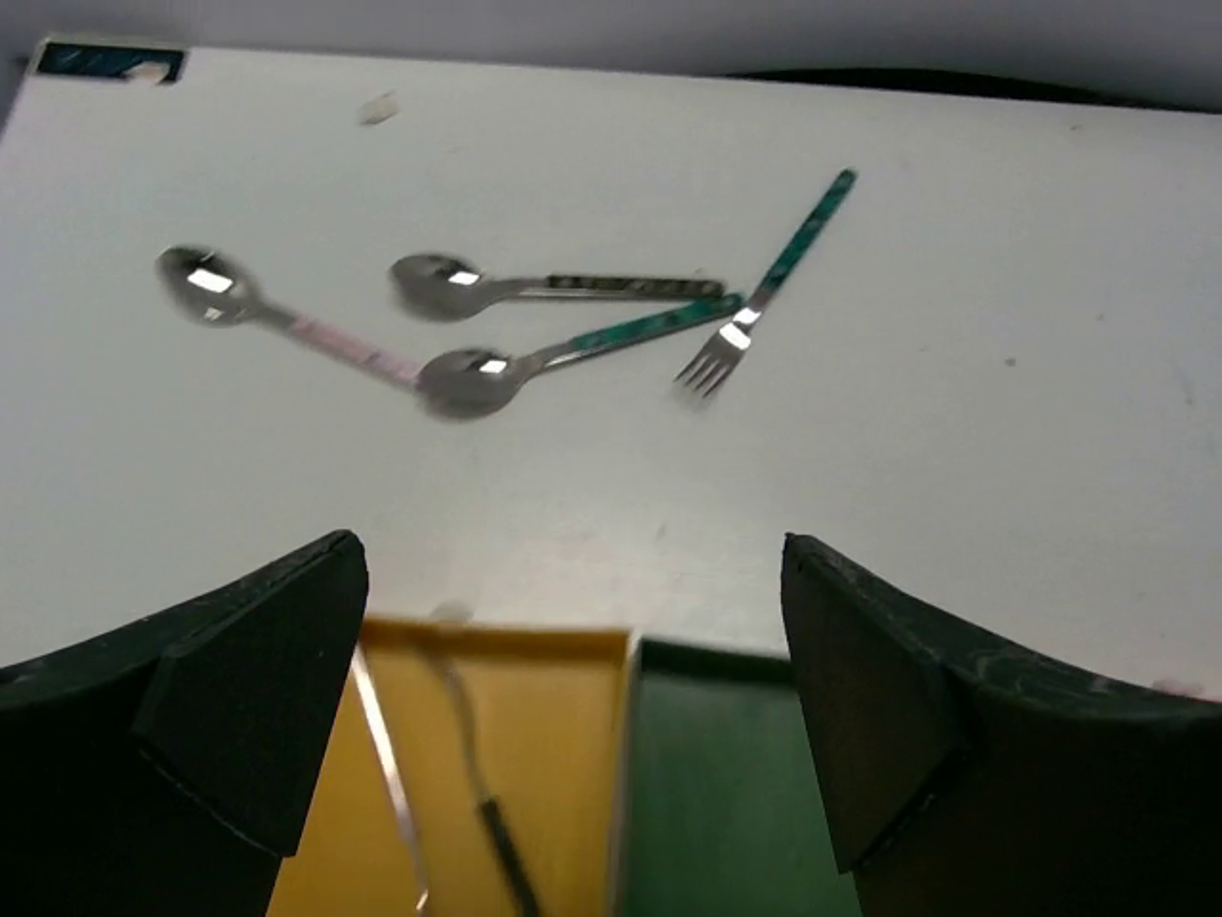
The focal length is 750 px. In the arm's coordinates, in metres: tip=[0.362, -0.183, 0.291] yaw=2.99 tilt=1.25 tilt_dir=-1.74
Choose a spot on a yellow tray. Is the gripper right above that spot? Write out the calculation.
Yellow tray: at (545, 688)
Going straight down, the gripper lands at: (568, 680)
Error right in the picture ≈ -0.012 m
Error up in the picture ≈ -0.005 m
Picture right, in the arm's axes = (cos(yaw), sin(yaw)) = (cos(2.99), sin(2.99)) = (-0.989, 0.151)
Picture up, in the arm's axes = (-sin(yaw), cos(yaw)) = (-0.151, -0.989)
Move = error right × picture right + error up × picture up = -0.012 × (-0.989, 0.151) + (-0.005) × (-0.151, -0.989) = (0.013, 0.003) m
Goal = tip + move = (0.362, -0.183) + (0.013, 0.003) = (0.375, -0.180) m
Distance to move = √(0.013² + 0.003²) = 0.013 m
Lined up (within 0.02 m)? 0.013 < 0.02, so yes
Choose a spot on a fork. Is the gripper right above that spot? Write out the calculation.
Fork: at (722, 352)
Going straight down, the gripper lands at: (568, 680)
Error right in the picture ≈ 0.095 m
Error up in the picture ≈ 0.201 m
Picture right, in the arm's axes = (cos(yaw), sin(yaw)) = (cos(2.99), sin(2.99)) = (-0.989, 0.151)
Picture up, in the arm's axes = (-sin(yaw), cos(yaw)) = (-0.151, -0.989)
Move = error right × picture right + error up × picture up = 0.095 × (-0.989, 0.151) + 0.201 × (-0.151, -0.989) = (-0.124, -0.184) m
Goal = tip + move = (0.362, -0.183) + (-0.124, -0.184) = (0.238, -0.367) m
Distance to move = √((-0.124)² + (-0.184)²) = 0.222 m
Lined up (within 0.02 m)? 0.222 ≥ 0.02, so no
